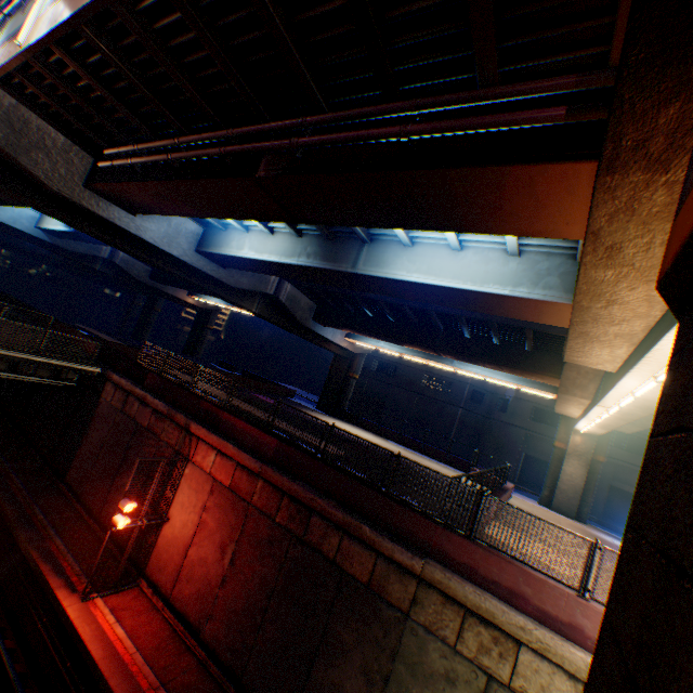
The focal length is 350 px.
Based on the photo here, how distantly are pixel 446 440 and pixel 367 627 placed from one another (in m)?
33.7

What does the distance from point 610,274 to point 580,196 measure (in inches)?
55.3

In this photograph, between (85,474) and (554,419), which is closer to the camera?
(85,474)

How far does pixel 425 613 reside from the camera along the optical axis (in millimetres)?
8648

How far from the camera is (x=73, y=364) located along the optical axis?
17.8m

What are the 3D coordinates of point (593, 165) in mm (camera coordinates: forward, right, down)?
(4883, 3487, -2556)

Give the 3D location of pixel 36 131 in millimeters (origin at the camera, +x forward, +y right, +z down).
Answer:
(12734, -11401, -7899)

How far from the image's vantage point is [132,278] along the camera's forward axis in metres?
41.8

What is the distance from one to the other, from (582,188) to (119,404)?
65.8ft

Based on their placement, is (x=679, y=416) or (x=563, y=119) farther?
(x=563, y=119)

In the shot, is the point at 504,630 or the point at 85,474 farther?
the point at 85,474

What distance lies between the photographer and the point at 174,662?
1075 cm

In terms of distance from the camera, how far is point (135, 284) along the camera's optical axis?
4241cm

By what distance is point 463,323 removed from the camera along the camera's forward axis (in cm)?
1978

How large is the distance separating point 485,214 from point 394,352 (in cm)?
2405

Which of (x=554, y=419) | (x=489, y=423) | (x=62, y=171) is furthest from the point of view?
(x=489, y=423)

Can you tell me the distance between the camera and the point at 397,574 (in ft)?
30.1

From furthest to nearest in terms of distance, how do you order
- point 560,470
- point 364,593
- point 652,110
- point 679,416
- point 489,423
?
1. point 489,423
2. point 560,470
3. point 364,593
4. point 652,110
5. point 679,416

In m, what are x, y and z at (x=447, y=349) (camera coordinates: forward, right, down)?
(22.09, 6.46, 0.17)

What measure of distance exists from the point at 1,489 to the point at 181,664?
1228cm

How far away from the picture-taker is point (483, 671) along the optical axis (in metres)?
7.84

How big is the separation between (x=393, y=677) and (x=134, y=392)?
15.3m

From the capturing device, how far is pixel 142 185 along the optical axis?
12.0 meters
